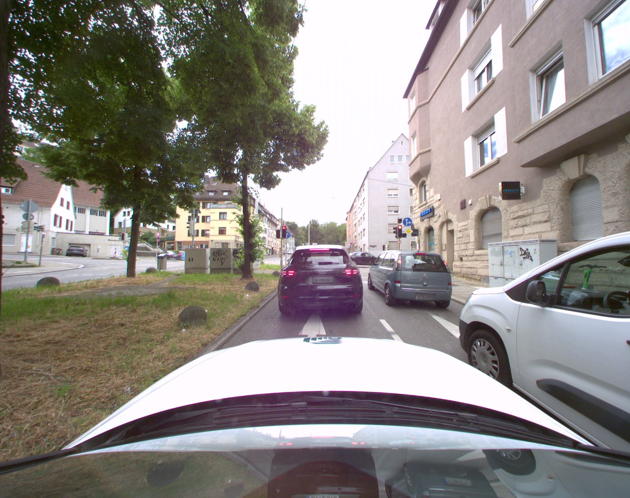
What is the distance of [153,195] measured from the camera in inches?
397

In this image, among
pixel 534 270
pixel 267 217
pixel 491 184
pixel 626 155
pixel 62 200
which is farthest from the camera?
pixel 267 217

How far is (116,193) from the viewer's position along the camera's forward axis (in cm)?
901

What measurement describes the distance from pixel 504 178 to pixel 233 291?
1054cm

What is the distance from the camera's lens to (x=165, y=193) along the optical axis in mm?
9152

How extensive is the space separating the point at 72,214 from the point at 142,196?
43774mm

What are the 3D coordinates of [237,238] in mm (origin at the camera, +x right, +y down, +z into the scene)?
(-16348, -1827, 47179)

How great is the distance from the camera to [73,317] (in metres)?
4.06

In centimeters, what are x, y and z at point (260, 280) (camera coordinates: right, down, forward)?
(-253, 139, 1018)

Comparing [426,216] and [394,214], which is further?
[394,214]

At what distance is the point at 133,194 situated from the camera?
30.1 feet

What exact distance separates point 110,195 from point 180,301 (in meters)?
6.49

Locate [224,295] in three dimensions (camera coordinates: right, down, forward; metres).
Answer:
(-2.74, 1.37, 6.84)

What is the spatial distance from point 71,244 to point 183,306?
144ft

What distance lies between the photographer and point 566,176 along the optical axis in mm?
6574

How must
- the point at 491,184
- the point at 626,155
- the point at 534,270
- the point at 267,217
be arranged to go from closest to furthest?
the point at 534,270 < the point at 626,155 < the point at 491,184 < the point at 267,217

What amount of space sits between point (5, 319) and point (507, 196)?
11.3m

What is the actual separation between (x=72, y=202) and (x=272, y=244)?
160 feet

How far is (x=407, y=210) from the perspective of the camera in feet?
118

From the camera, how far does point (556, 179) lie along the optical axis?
22.5 ft

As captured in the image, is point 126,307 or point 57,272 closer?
point 126,307

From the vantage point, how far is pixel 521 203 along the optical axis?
8095 mm

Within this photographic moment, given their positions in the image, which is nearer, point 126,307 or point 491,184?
point 126,307
